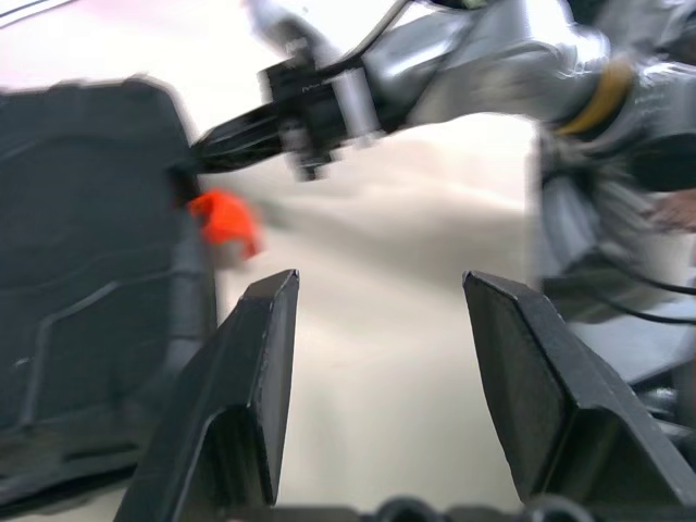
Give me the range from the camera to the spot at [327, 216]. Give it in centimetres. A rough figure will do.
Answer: 31 centimetres
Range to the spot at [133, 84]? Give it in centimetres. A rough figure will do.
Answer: 29 centimetres
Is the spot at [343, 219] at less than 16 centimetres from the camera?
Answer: nope
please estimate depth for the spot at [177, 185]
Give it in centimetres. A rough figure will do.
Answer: 24 centimetres
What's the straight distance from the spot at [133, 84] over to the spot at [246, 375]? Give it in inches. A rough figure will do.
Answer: 12 inches
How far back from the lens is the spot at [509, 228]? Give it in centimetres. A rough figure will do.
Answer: 35 centimetres
